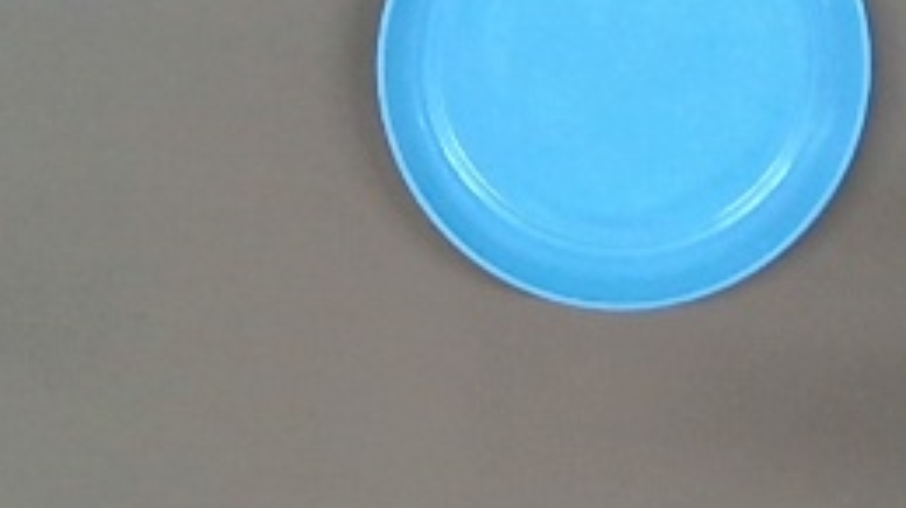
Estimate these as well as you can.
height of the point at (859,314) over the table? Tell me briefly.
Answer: It's 0.0cm up.
